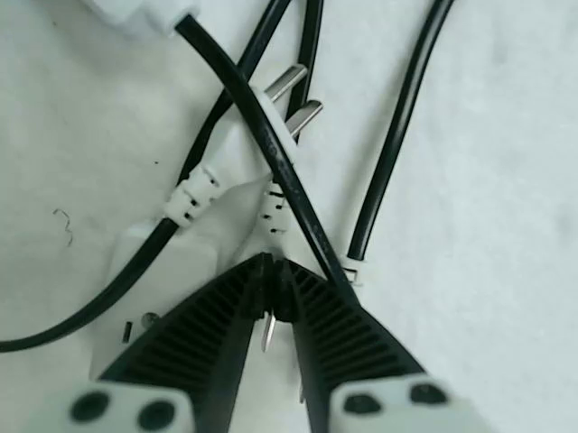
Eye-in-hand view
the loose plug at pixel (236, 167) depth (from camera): 111 mm
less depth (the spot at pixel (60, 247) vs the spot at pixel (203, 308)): the spot at pixel (203, 308)
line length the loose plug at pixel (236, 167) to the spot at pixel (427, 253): 68 mm
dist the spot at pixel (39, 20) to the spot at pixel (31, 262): 72 mm
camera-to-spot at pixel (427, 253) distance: 132 mm
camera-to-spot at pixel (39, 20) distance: 114 mm
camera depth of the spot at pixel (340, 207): 128 mm
